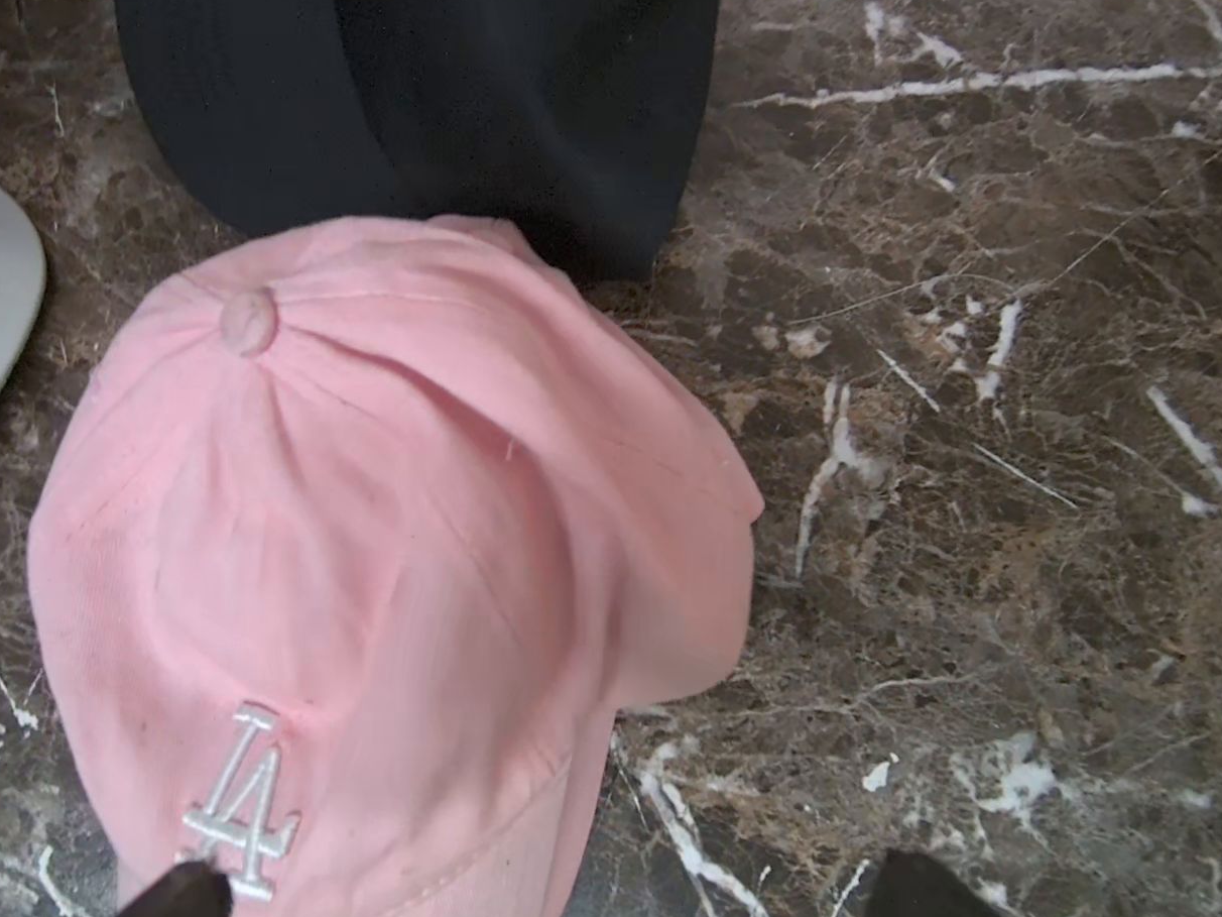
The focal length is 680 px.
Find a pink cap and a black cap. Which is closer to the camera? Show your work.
Pink cap: at (390, 529), depth: about 15.9 cm
Black cap: at (303, 63), depth: about 24.9 cm
Comparison: 15.9 < 24.9
Closer: pink cap
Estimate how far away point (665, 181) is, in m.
0.219
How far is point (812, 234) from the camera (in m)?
0.265
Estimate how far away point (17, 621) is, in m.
0.256
